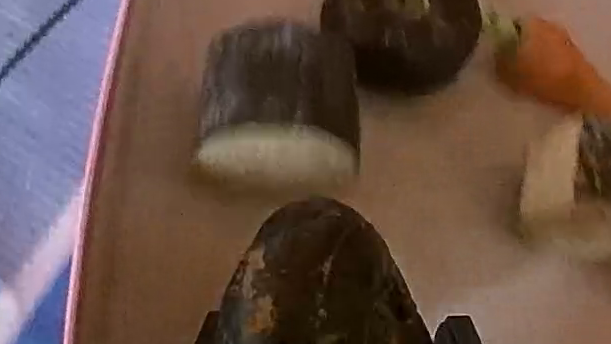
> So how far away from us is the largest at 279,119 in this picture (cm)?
Around 11.7 cm.
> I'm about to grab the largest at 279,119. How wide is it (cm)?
I'd say 3.3 cm.
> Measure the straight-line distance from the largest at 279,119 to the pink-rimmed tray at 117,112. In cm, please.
3.5 cm
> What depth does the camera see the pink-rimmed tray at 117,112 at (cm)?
The depth is 12.1 cm.
